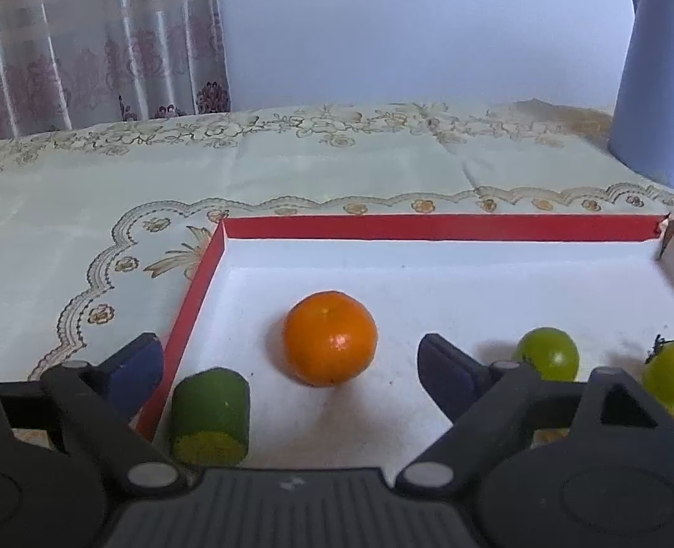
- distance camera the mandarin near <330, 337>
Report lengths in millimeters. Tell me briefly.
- Measured from the camera, the mandarin near <330, 337> is 205 millimeters away.
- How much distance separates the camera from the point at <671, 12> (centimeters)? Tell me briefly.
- From the lens, the point at <671, 12> is about 32.8 centimeters away.
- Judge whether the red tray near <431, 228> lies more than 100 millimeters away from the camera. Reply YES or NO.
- YES.
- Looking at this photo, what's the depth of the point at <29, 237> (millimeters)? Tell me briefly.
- Measured from the camera, the point at <29, 237> is 323 millimeters away.
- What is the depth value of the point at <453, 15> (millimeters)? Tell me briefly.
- From where the picture was taken, the point at <453, 15> is about 933 millimeters away.
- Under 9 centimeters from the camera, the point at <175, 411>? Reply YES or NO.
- NO.
